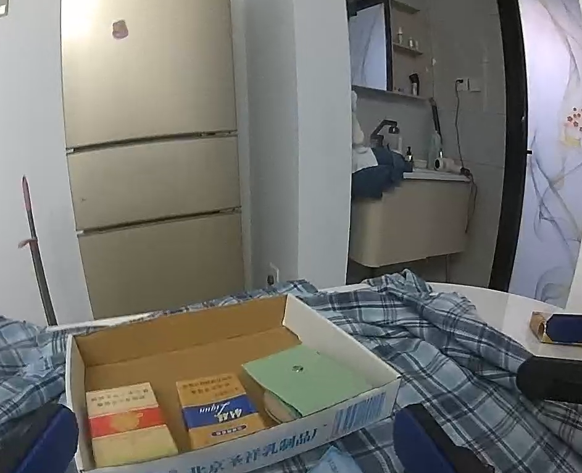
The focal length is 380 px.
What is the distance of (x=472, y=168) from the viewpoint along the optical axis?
2.010 m

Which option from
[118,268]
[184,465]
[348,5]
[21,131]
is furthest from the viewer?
[348,5]

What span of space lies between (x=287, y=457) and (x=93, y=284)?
1011mm

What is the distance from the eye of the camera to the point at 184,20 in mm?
994

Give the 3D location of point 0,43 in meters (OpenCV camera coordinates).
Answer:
(-1.129, -0.872, 1.075)

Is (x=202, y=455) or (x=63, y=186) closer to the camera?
(x=202, y=455)

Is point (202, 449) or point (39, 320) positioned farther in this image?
point (39, 320)

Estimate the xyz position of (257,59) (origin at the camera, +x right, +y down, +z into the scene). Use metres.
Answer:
(-0.121, -0.783, 1.540)

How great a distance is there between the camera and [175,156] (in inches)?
42.71

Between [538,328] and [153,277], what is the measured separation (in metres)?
1.046

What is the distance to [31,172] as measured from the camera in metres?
1.273

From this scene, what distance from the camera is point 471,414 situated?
0.282 meters

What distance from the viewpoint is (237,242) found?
124.2 centimetres

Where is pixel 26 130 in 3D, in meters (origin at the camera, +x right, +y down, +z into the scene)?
(-1.036, -0.479, 1.228)

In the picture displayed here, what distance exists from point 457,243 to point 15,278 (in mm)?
2140

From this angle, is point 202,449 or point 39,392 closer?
point 202,449

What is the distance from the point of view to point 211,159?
114.0 centimetres

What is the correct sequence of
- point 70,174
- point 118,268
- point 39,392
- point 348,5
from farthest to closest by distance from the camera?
point 348,5
point 118,268
point 70,174
point 39,392

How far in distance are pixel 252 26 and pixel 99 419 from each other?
1.700m

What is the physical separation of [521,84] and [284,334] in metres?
1.993

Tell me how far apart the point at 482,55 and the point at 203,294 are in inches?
77.31

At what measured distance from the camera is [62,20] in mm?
821

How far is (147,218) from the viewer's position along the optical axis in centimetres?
108.6
